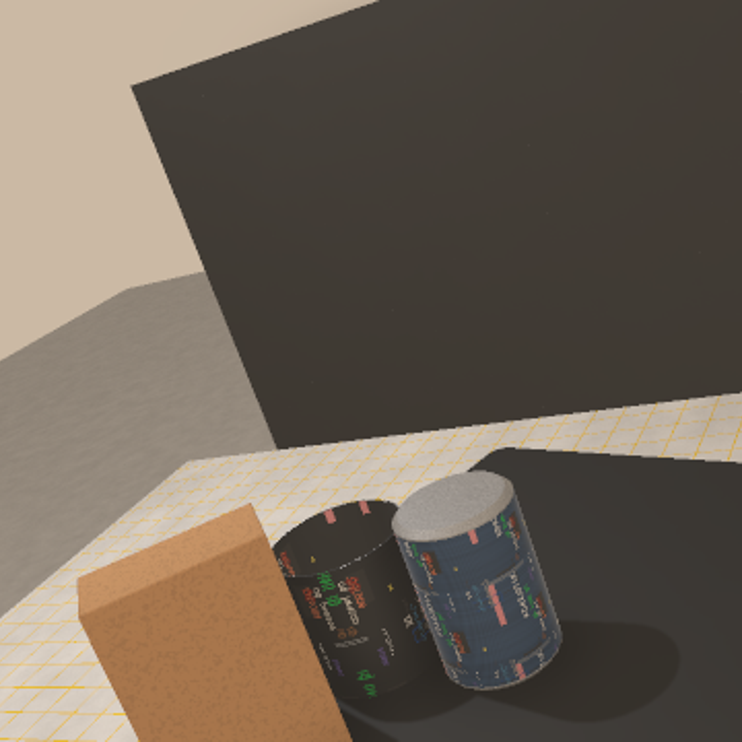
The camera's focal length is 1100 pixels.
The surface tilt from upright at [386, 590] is 1 deg.
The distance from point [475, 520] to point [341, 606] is 11 cm.
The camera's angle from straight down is 73 deg.
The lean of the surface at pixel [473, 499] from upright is 90 deg.
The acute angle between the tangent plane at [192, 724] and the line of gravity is 0 deg.
